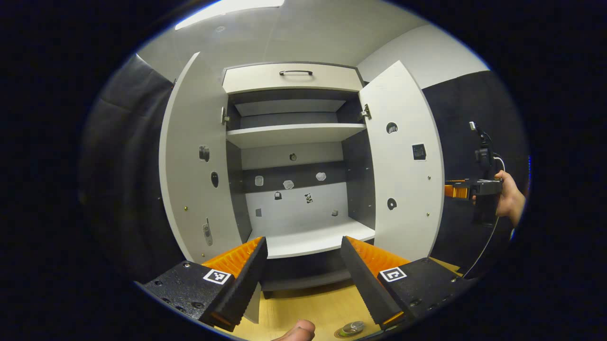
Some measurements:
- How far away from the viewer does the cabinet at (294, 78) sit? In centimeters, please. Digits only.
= 42.0
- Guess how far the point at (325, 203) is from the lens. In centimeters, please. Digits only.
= 72.1
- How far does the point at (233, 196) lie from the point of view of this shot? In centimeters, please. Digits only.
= 47.3
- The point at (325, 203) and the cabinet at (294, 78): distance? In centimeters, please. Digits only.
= 63.0
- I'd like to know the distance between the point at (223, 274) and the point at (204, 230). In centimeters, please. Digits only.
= 19.8
